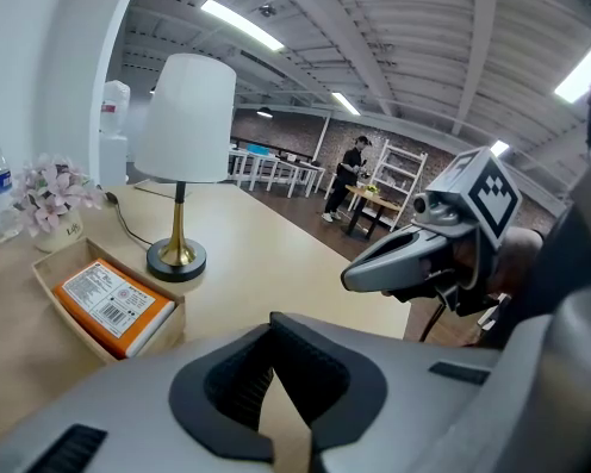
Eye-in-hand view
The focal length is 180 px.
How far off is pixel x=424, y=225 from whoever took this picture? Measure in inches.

7.3 in

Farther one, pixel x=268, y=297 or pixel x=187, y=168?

Pixel x=268, y=297

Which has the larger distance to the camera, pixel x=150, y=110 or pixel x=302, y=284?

Pixel x=302, y=284

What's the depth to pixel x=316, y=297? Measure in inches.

16.4 in

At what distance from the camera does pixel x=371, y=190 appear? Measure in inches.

109.1 in

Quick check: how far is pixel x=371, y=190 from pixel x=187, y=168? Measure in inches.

117.3 in

